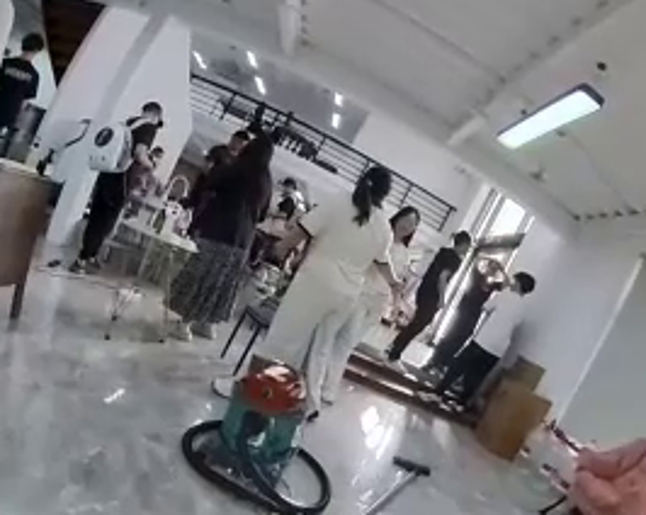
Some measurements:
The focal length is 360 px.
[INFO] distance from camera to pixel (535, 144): 3.36 m
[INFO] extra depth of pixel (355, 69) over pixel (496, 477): 1.78 m
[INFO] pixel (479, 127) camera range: 3.37 m
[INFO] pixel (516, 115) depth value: 3.15 m
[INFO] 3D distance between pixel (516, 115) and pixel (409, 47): 1.10 m
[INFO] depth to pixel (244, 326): 3.60 m
